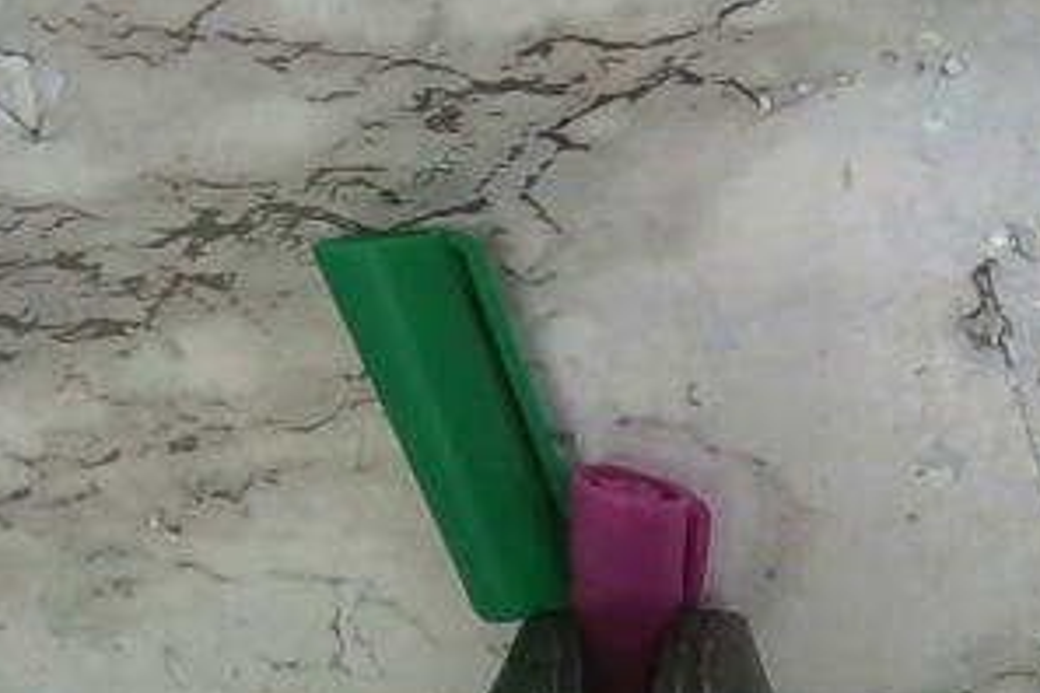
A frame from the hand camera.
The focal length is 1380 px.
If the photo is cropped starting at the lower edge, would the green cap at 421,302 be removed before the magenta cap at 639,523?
No.
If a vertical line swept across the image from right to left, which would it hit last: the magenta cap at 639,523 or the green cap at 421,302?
The green cap.
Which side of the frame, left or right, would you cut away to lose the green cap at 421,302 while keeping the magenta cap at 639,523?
Left.
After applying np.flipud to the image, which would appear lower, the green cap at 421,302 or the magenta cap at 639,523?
The green cap.
